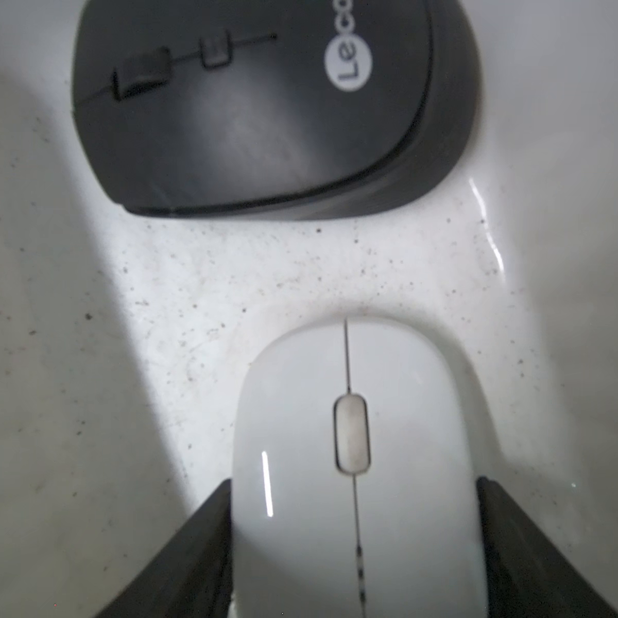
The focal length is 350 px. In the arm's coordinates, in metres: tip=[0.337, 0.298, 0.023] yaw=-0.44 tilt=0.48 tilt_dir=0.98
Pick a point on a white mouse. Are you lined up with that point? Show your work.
White mouse: at (358, 539)
Where the gripper would land: (363, 504)
Offset right in the image: about -0.003 m
Offset up in the image: about 0.004 m
Image right, in the arm's axes = (cos(yaw), sin(yaw)) = (cos(-0.44), sin(-0.44)) = (0.905, -0.426)
Image up, in the arm's axes = (-sin(yaw), cos(yaw)) = (0.426, 0.905)
Move = offset right * image right + offset up * image up = -0.003 * (0.905, -0.426) + 0.004 * (0.426, 0.905) = (-0.001, 0.005) m
New position = tip + move = (0.337, 0.298) + (-0.001, 0.005) = (0.336, 0.303) m
Distance to move = sqrt((-0.001)^2 + 0.005^2) = 0.005 m
Lined up (within 0.02 m)? 0.005 < 0.02, so yes
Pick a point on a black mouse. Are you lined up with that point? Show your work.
Black mouse: at (269, 108)
Where the gripper would land: (363, 504)
Offset right in the image: about -0.023 m
Offset up in the image: about 0.089 m
Image right, in the arm's axes = (cos(yaw), sin(yaw)) = (cos(-0.44), sin(-0.44)) = (0.905, -0.426)
Image up, in the arm's axes = (-sin(yaw), cos(yaw)) = (0.426, 0.905)
Move = offset right * image right + offset up * image up = -0.023 * (0.905, -0.426) + 0.089 * (0.426, 0.905) = (0.017, 0.090) m
New position = tip + move = (0.337, 0.298) + (0.017, 0.090) = (0.354, 0.388) m
Distance to move = sqrt(0.017^2 + 0.090^2) = 0.092 m
Lined up (within 0.02 m)? 0.092 >= 0.02, so no
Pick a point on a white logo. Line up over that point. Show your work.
White logo: at (347, 50)
Where the gripper would land: (363, 504)
Offset right in the image: about -0.007 m
Offset up in the image: about 0.099 m
Image right, in the arm's axes = (cos(yaw), sin(yaw)) = (cos(-0.44), sin(-0.44)) = (0.905, -0.426)
Image up, in the arm's axes = (-sin(yaw), cos(yaw)) = (0.426, 0.905)
Move = offset right * image right + offset up * image up = -0.007 * (0.905, -0.426) + 0.099 * (0.426, 0.905) = (0.036, 0.093) m
New position = tip + move = (0.337, 0.298) + (0.036, 0.093) = (0.373, 0.391) m
Distance to move = sqrt(0.036^2 + 0.093^2) = 0.100 m
Lined up before the move (within 0.02 m)? 0.100 >= 0.02, so no
